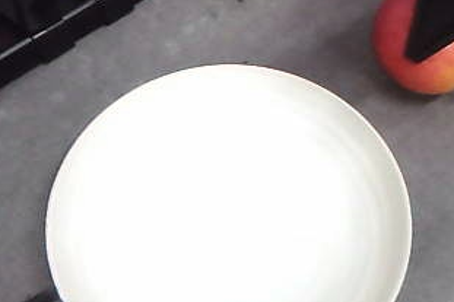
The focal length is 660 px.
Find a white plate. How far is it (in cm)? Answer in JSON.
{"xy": [229, 207], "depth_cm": 39.9}
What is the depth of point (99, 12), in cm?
44.5
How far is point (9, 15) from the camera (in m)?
0.43
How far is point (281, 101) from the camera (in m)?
0.43
